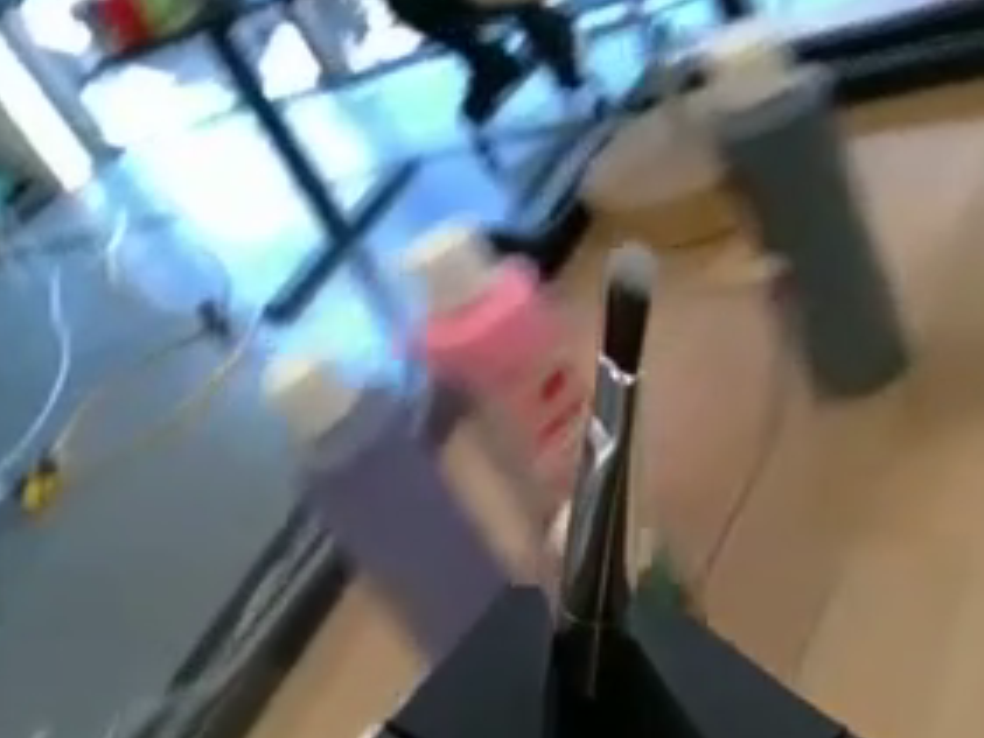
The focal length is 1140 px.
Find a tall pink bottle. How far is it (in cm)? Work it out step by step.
Location: (499, 337)
Endpoints: (464, 393), (562, 318)
Span in pixels = sqrt((562 - 464)^2 + (393 - 318)^2) = 123 px
Real span: about 4.5 cm
Depth = focal length * real span / span in pixels = 1140 * 4.5 / 123 = 41.7 cm
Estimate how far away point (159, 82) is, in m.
4.662
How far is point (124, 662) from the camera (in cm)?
217.0
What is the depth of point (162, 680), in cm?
207.0
